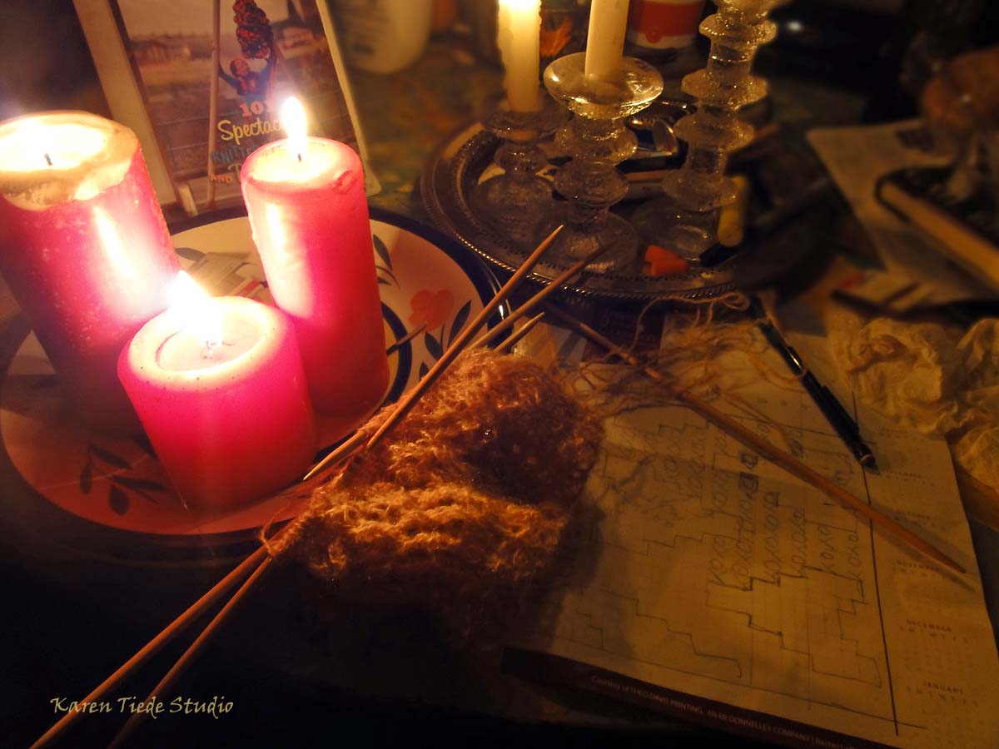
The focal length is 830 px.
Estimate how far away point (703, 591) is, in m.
0.398
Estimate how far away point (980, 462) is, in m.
0.444
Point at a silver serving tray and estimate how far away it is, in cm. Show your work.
Pixel: (615, 285)
Opposite edges: (420, 186), (774, 279)
Size in pixels = √((774 - 420)² + (279 - 186)²) = 366 px
Physical size ≈ 25.0 cm
Depth = focal length · physical size / size in pixels = 830 · 25.0 / 366 = 56.7 cm
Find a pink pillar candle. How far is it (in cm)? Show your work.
Pixel: (321, 265)
Opposite edges: (285, 140), (358, 414)
Size in pixels = √((358 - 285)² + (414 - 140)²) = 284 px
Physical size ≈ 13.4 cm
Depth = focal length · physical size / size in pixels = 830 · 13.4 / 284 = 39.2 cm
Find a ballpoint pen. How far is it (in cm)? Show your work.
Pixel: (815, 389)
Opposite edges: (749, 301), (875, 469)
Size in pixels = √((875 - 749)² + (469 - 301)²) = 210 px
Physical size ≈ 12.0 cm
Depth = focal length · physical size / size in pixels = 830 · 12.0 / 210 = 47.4 cm
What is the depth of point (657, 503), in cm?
43.1
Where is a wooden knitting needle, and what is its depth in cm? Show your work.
Pixel: (763, 444)
Opposite edges: (548, 310), (961, 573)
Size in pixels = √((961 - 548)² + (573 - 310)²) = 490 px
Physical size ≈ 26.2 cm
Depth = focal length · physical size / size in pixels = 830 · 26.2 / 490 = 44.4 cm
